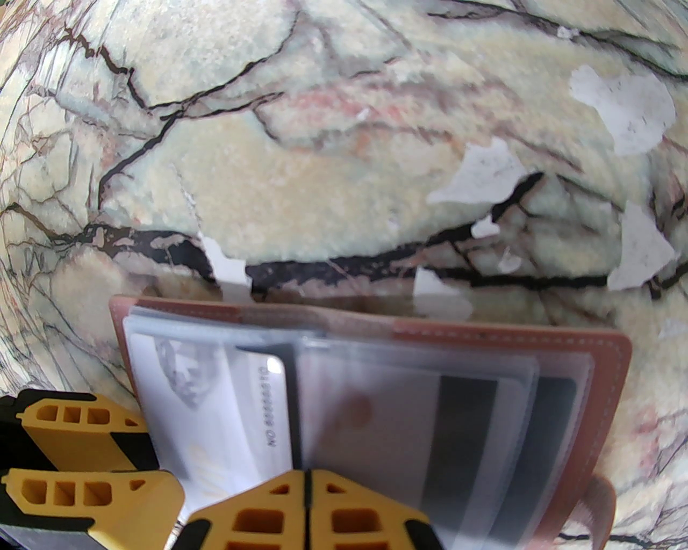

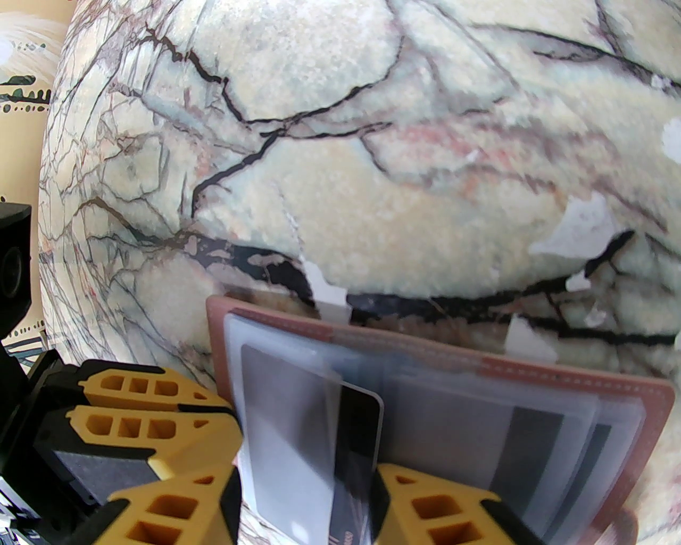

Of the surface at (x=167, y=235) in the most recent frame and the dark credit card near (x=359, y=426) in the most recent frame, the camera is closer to the dark credit card near (x=359, y=426) in the most recent frame.
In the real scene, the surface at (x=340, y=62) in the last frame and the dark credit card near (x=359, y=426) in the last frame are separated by 0.113 m, point to point.
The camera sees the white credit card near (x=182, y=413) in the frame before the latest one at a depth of 0.108 m.
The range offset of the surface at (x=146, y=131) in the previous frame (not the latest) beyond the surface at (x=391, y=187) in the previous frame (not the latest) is 0.031 m.
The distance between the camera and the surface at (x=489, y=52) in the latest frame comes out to 0.070 m.
